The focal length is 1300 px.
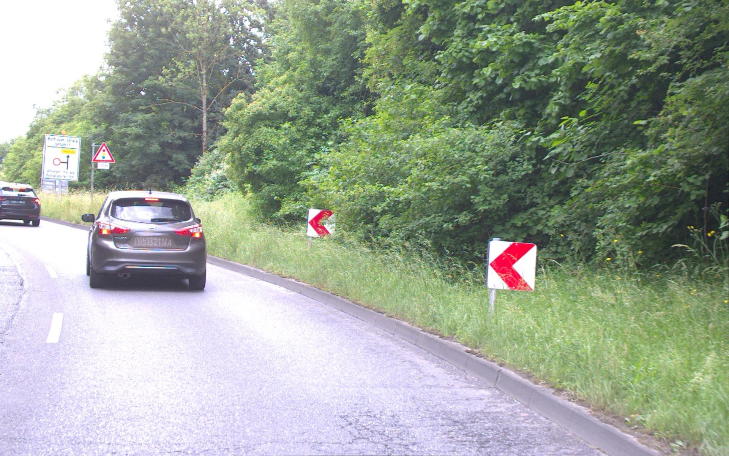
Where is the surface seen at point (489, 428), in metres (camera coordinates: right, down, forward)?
(0.87, 1.38, 8.85)

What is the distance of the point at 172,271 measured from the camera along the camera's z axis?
19294 millimetres

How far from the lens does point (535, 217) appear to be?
18.0m

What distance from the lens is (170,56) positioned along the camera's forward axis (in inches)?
2670

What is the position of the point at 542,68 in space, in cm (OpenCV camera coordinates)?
(242, -206, 1744)

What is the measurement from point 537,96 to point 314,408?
33.0 feet

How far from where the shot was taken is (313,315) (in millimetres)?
17009

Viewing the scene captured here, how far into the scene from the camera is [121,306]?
57.4 feet

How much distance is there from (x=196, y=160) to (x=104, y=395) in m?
58.3

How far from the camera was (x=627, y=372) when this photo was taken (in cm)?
858

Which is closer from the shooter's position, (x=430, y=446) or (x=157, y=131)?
(x=430, y=446)

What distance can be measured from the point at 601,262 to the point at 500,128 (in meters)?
3.53

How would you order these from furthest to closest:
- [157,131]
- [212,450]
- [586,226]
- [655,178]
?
[157,131] > [586,226] > [655,178] > [212,450]

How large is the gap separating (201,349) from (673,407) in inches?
242

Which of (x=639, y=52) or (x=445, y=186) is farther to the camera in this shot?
(x=445, y=186)

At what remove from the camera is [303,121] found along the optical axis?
111 feet

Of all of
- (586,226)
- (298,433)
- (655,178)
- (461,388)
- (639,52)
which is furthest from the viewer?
(586,226)

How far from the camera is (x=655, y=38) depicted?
1398 cm

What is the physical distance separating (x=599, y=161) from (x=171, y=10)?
163 ft

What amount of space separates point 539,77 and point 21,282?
8771 mm

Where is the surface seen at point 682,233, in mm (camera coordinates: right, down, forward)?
(3469, 111, 14102)

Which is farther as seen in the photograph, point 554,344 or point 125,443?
point 554,344

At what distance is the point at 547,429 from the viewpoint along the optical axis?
351 inches
